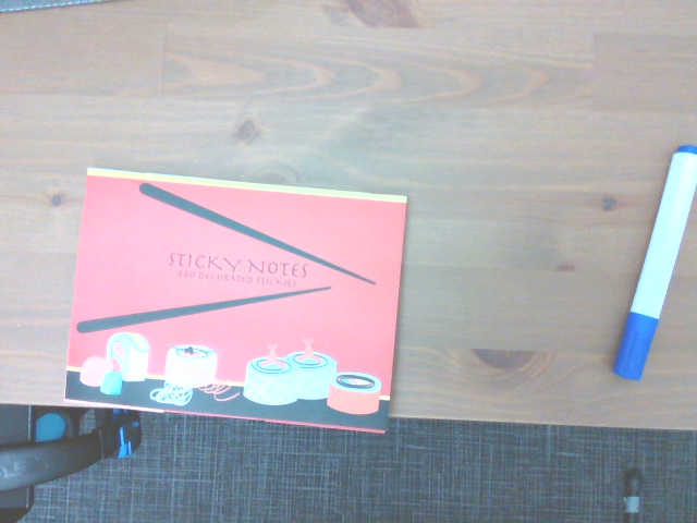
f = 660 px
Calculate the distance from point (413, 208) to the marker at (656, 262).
13 centimeters
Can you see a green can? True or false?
false
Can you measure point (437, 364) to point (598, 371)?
9 centimeters
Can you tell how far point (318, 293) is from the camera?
36 centimeters
